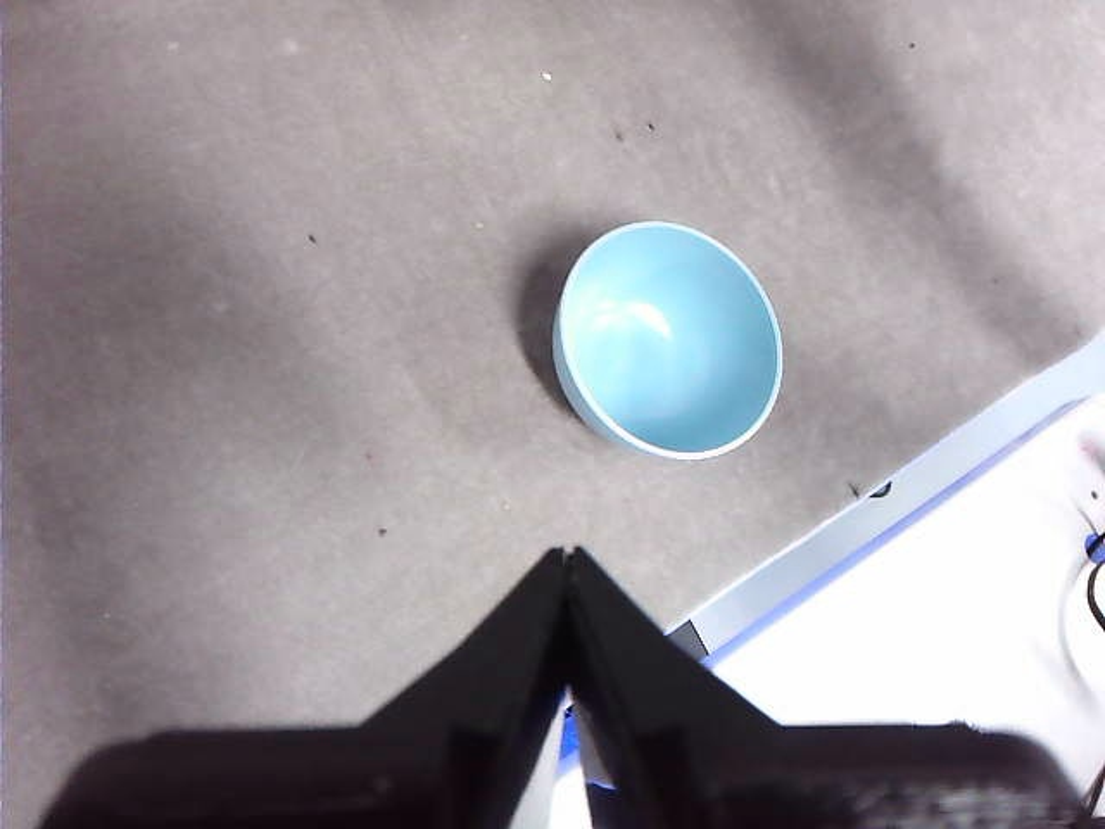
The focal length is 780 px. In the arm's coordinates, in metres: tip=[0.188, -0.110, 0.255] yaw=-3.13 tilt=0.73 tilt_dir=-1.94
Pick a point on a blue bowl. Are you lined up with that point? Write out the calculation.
Blue bowl: at (665, 332)
Spot straight below the gripper: (389, 647)
Offset right in the picture ≈ 0.137 m
Offset up in the picture ≈ 0.165 m
Picture right, in the arm's axes = (cos(yaw), sin(yaw)) = (cos(-3.13), sin(-3.13)) = (-1.000, -0.012)
Picture up, in the arm's axes = (-sin(yaw), cos(yaw)) = (0.012, -1.000)
Move = offset right × picture right + offset up × picture up = 0.137 × (-1.000, -0.012) + 0.165 × (0.012, -1.000) = (-0.135, -0.167) m
New position = tip + move = (0.188, -0.110) + (-0.135, -0.167) = (0.053, -0.277) m
Length of the move = √((-0.135)² + (-0.167)²) = 0.215 m
Lined up (within 0.02 m)? 0.215 ≥ 0.02, so no
